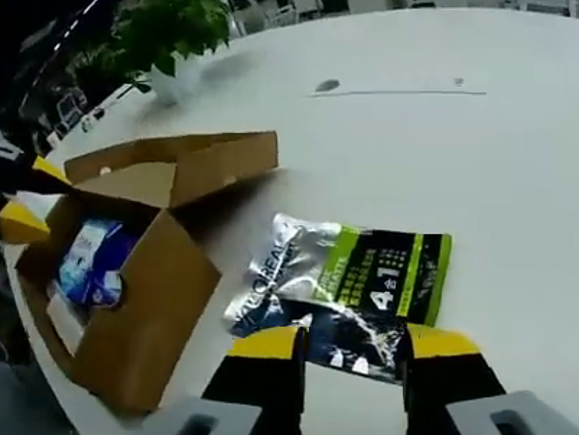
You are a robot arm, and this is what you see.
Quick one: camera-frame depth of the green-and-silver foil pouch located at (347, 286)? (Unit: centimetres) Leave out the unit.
22.1
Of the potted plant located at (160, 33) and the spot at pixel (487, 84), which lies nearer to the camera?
spot at pixel (487, 84)
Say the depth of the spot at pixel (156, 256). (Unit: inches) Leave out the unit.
8.4
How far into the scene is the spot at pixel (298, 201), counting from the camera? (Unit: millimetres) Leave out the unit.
308
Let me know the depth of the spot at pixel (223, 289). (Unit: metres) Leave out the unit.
0.267
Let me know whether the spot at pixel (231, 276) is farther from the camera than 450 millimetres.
No
